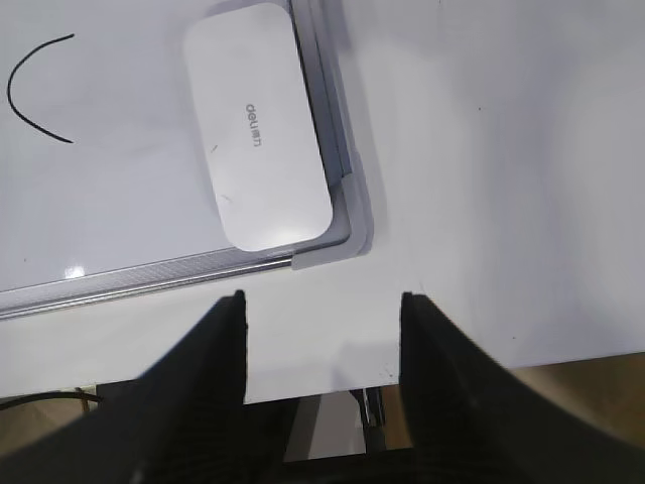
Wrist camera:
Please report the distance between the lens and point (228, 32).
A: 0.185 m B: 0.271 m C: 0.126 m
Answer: B: 0.271 m
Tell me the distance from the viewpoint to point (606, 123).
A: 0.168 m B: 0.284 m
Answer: B: 0.284 m
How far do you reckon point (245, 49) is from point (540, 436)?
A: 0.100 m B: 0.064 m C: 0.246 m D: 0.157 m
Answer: C: 0.246 m
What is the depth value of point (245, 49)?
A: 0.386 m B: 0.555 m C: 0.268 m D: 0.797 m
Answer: C: 0.268 m
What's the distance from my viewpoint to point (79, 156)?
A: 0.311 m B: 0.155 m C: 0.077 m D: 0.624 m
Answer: A: 0.311 m
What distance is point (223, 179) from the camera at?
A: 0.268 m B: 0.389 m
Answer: A: 0.268 m
